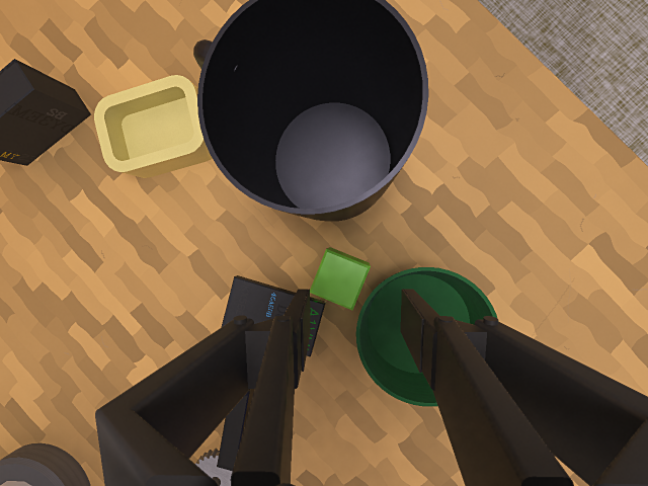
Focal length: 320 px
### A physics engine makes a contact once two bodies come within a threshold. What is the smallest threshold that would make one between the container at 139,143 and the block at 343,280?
111 millimeters.

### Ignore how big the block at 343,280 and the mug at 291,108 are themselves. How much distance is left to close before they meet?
18 millimeters.

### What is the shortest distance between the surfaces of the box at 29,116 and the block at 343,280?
214 millimeters.

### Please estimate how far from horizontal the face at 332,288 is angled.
0 deg.

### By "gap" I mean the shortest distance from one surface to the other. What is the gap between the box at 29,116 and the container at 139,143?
25 millimeters.

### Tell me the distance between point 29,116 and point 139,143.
69 millimeters.

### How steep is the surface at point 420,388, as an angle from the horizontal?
78 deg.

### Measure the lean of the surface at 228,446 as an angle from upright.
90 deg.

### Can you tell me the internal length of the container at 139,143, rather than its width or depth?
62 millimeters.

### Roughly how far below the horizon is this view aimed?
84 deg.

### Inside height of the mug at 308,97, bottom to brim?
106 millimeters.

